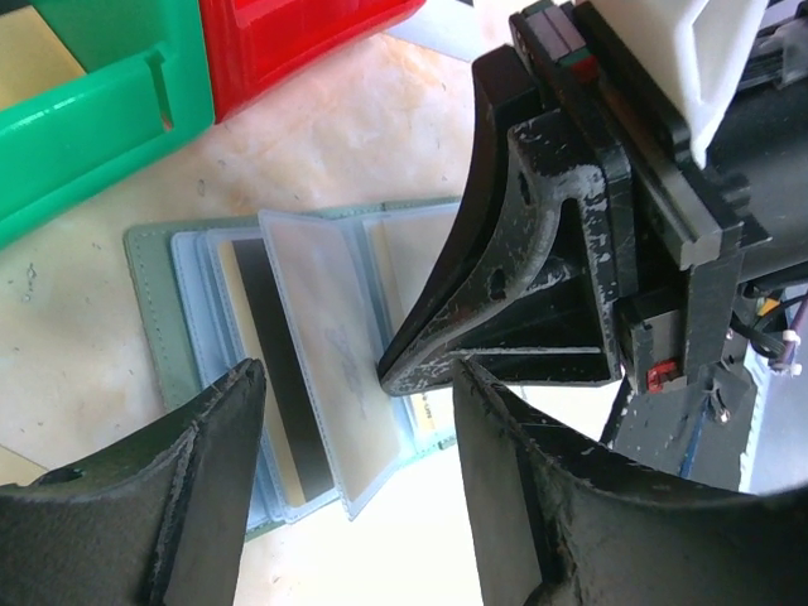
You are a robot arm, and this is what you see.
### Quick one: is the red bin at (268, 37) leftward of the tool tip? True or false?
True.

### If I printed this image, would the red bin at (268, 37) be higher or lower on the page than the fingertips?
Higher.

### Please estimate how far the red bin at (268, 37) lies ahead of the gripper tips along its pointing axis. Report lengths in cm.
8.5

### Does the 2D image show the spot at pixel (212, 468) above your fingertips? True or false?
False.

